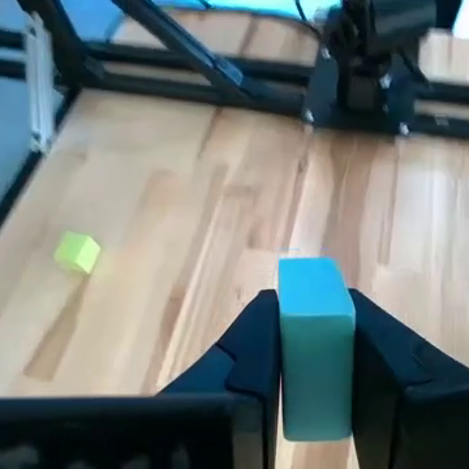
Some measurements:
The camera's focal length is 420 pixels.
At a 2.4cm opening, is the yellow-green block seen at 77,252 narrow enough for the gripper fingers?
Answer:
no
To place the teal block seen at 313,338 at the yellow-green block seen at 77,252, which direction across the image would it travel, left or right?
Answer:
left
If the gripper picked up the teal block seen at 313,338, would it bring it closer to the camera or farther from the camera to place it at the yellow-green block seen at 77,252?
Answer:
farther
